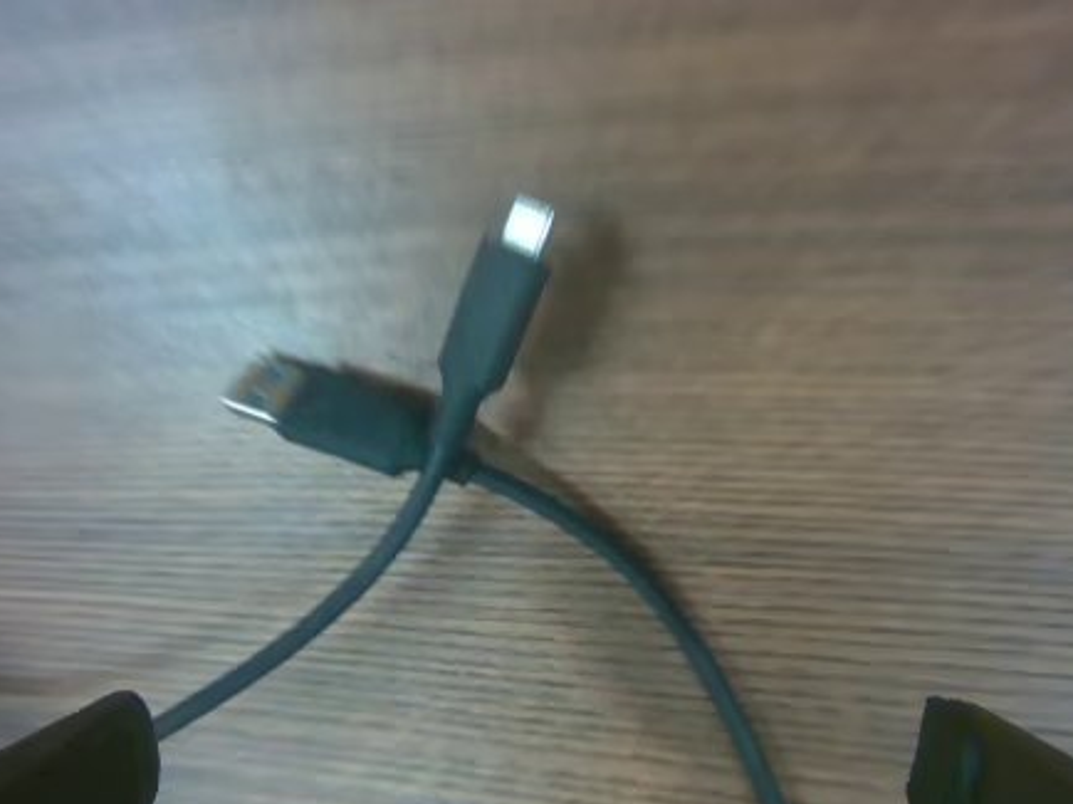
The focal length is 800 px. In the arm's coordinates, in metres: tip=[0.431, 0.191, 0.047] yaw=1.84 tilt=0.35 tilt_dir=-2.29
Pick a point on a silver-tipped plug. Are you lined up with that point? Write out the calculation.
Silver-tipped plug: at (508, 275)
Spot straight below the gripper: (605, 589)
Gap right in the picture ~ -0.014 m
Gap up in the picture ~ 0.056 m
Picture right, in the arm's axes = (cos(yaw), sin(yaw)) = (cos(1.84), sin(1.84)) = (-0.266, 0.964)
Picture up, in the arm's axes = (-sin(yaw), cos(yaw)) = (-0.964, -0.266)
Move = gap right * picture right + gap up * picture up = -0.014 * (-0.266, 0.964) + 0.056 * (-0.964, -0.266) = (-0.050, -0.028) m
New position = tip + move = (0.431, 0.191) + (-0.050, -0.028) = (0.381, 0.163) m
Length of the move = sqrt((-0.050)**2 + (-0.028)**2) = 0.057 m
Lined up (within 0.02 m)? 0.057 >= 0.02, so no
